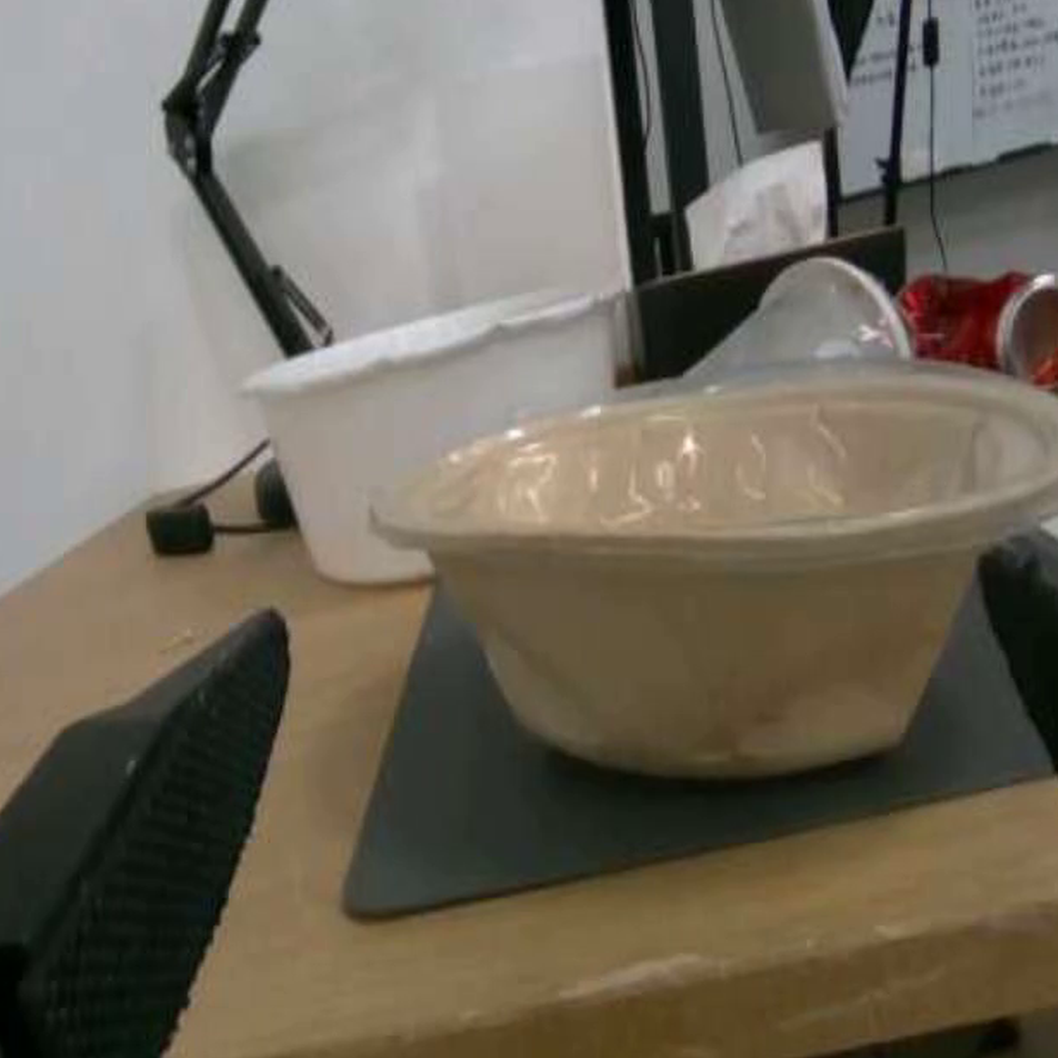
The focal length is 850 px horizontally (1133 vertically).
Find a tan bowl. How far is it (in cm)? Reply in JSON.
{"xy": [733, 580], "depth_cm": 18.7}
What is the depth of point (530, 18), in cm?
74.1
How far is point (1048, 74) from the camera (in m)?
2.44
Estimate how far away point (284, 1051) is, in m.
0.18
